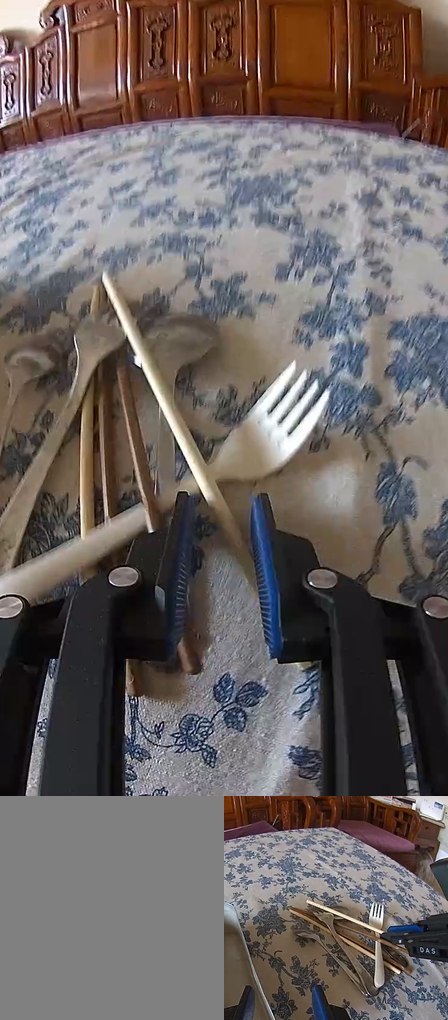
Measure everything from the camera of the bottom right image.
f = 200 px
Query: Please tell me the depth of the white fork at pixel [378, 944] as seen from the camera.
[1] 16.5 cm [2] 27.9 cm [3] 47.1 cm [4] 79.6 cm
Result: [2] 27.9 cm
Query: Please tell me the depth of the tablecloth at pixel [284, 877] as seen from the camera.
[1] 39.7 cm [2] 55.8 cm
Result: [1] 39.7 cm
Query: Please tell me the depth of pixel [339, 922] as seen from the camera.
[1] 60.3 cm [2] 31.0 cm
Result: [2] 31.0 cm
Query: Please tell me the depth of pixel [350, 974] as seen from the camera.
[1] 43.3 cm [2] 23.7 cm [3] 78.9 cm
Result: [2] 23.7 cm
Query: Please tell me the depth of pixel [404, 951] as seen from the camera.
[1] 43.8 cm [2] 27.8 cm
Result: [2] 27.8 cm
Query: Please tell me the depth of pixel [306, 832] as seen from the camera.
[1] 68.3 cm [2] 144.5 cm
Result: [1] 68.3 cm
